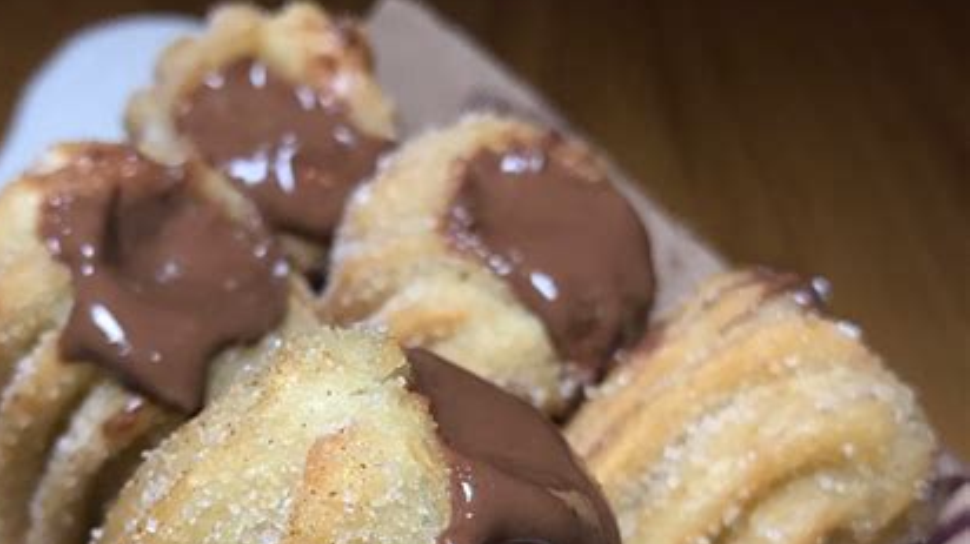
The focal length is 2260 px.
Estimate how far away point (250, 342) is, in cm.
25.5
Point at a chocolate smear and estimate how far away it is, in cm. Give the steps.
Location: (156, 272)
Opposite edges: (69, 163), (220, 349)
Span in the image = √((220 - 69)² + (349 - 163)²) = 240 px
Physical span ≈ 2.7 cm
Depth = focal length × physical span / span in the image = 2260 × 2.7 / 240 = 25.4 cm
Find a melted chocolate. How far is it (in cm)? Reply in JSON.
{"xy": [514, 493], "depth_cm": 21.7}
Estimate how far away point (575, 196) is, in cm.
27.9
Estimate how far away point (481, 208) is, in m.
0.28
